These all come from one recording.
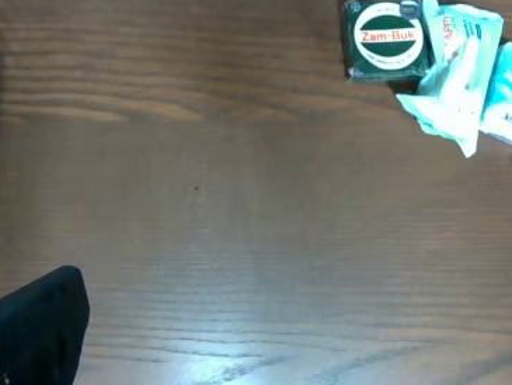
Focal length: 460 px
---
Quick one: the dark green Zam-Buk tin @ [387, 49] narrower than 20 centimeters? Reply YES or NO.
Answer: YES.
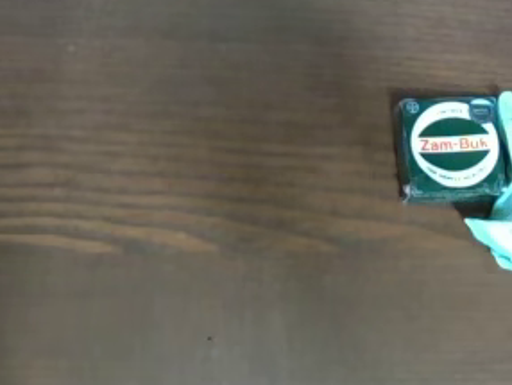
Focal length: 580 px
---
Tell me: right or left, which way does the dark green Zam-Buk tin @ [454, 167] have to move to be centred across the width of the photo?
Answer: Left.
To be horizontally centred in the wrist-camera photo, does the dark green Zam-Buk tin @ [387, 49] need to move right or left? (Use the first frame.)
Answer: Left.
